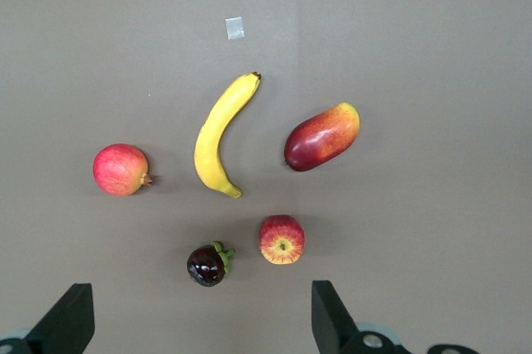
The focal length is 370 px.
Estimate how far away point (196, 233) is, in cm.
59.4
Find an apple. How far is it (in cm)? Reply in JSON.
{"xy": [281, 232], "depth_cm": 52.3}
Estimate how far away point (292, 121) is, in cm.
55.7
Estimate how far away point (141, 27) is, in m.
0.549
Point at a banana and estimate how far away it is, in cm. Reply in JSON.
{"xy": [209, 167], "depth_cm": 54.3}
